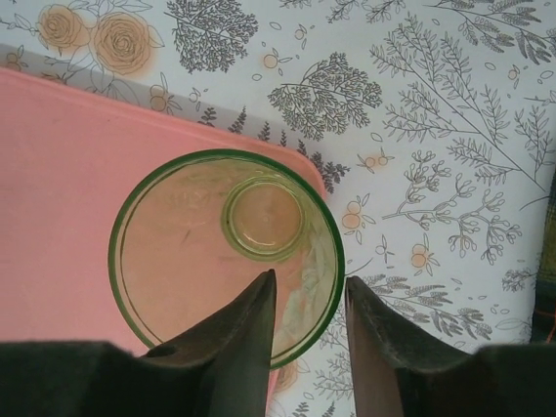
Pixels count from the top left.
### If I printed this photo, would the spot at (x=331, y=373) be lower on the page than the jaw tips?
Yes.

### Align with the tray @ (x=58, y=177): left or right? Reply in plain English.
The tray @ (x=58, y=177) is positioned to the gripper's left.

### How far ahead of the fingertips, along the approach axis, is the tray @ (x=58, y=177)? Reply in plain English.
In the gripper's forward direction, the gap from the tips to the tray @ (x=58, y=177) measures 11.6 cm.

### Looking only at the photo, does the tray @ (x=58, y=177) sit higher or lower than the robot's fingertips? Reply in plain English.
The tray @ (x=58, y=177) is higher in the photo.

